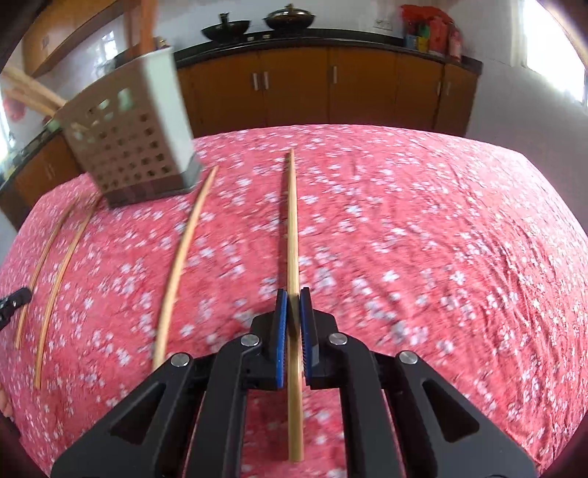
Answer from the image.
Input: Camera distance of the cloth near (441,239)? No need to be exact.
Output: Around 6 in
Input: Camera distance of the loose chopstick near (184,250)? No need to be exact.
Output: Around 6 in
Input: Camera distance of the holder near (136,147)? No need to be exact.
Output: Around 6 in
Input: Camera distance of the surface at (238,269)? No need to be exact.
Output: Around 6 in
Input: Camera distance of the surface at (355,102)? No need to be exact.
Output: Around 45 in
